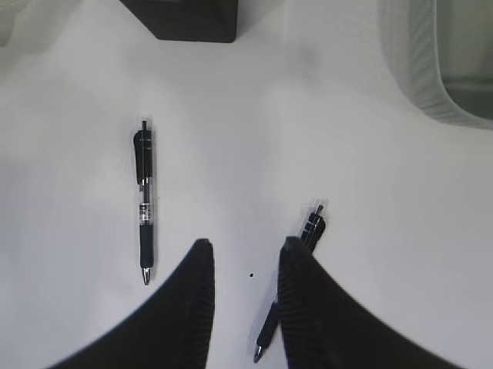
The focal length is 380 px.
<question>how much further forward from the jaw tips to the pen holder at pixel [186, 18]
Tell me briefly.</question>
<answer>8.4in forward.</answer>
<question>how much further forward from the jaw tips to the basket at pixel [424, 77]
Tell me briefly.</question>
<answer>6.1in forward.</answer>
<question>Up or down in my own frame, to aim at the pen holder? Tell me briefly.</question>
<answer>Shift up, then it points at the pen holder.</answer>
<question>What translation, sideways and vertical only, points the jaws at the basket? Tell me briefly.</question>
<answer>Approximately 4.9in to the right and 1.0in up.</answer>
